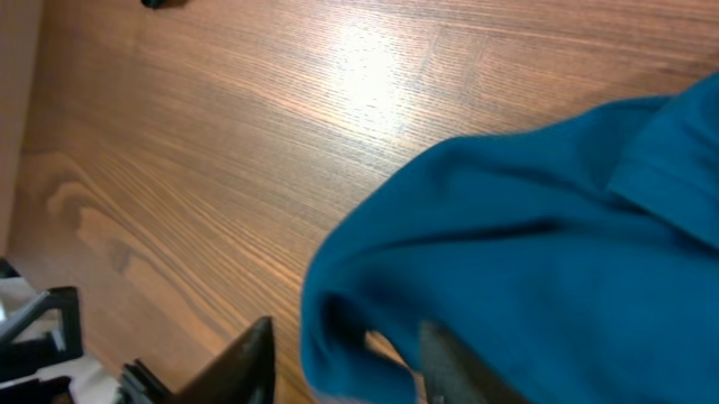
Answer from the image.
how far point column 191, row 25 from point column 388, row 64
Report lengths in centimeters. About 24.5 centimeters apart.
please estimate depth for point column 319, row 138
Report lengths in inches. 12.6 inches or so.
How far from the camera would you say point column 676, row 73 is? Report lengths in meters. Somewhere near 0.207 meters.
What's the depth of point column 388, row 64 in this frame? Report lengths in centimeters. Its depth is about 29.0 centimeters.
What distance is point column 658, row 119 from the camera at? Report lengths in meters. Maybe 0.178 meters.
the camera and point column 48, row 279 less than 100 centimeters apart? Yes.
